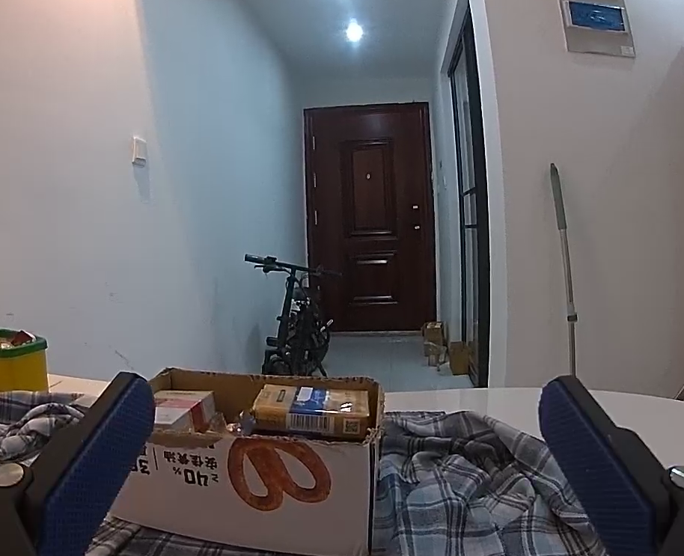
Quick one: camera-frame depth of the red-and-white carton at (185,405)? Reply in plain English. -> 0.352 m.
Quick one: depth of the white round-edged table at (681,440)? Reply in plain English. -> 0.365 m.
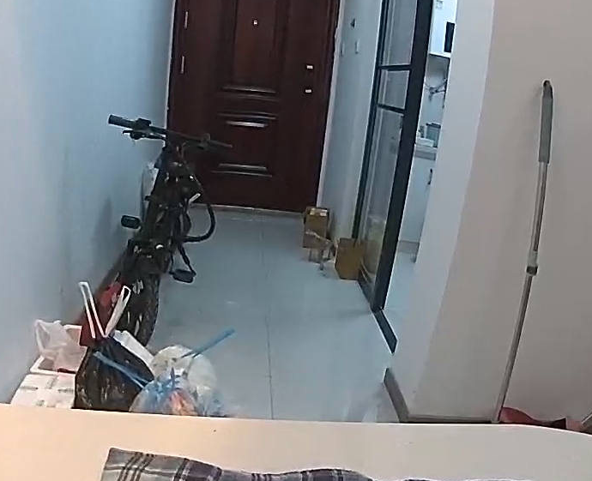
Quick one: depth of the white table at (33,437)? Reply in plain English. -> 0.382 m.
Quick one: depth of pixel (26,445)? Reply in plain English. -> 0.373 m.
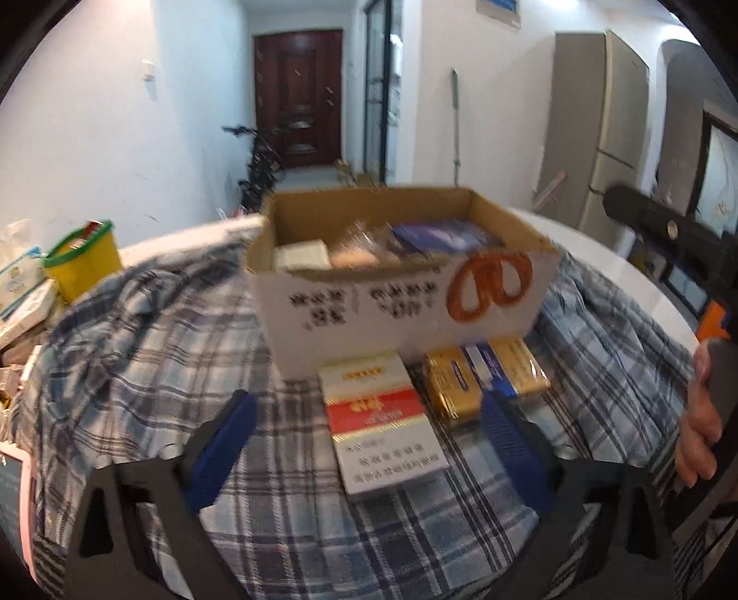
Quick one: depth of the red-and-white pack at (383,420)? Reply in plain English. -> 0.152 m.
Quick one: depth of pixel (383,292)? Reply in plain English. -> 0.161 m.
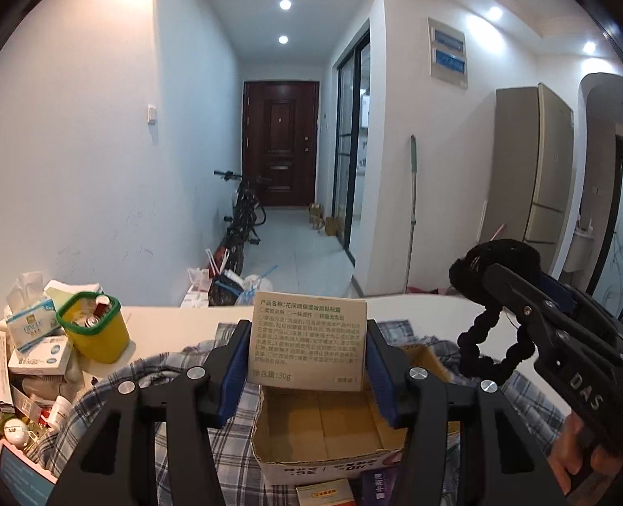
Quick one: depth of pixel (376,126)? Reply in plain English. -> 1.396 m.
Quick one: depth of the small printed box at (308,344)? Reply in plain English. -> 0.098 m.
